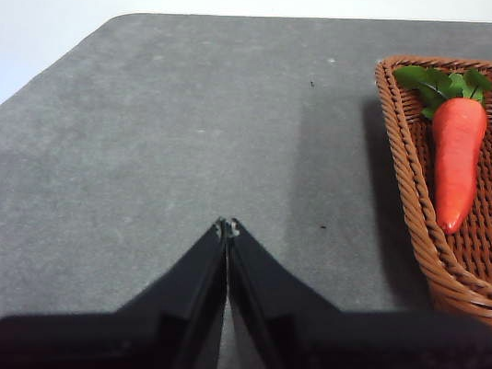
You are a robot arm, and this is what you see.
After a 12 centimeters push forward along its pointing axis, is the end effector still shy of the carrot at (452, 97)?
Yes

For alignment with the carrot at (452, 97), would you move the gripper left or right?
The answer is right.

